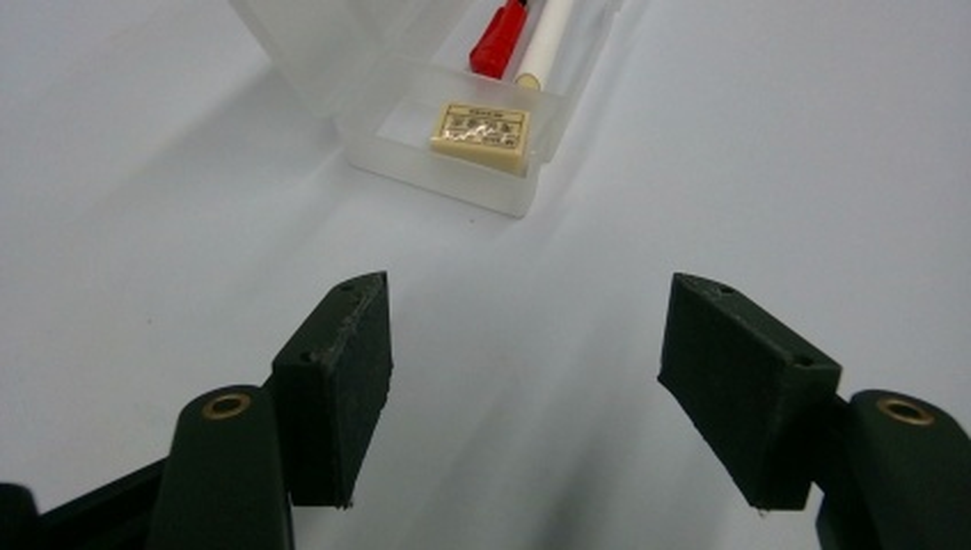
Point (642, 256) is zero centimetres above the work surface.
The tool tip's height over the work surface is three centimetres.
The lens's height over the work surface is thirteen centimetres.
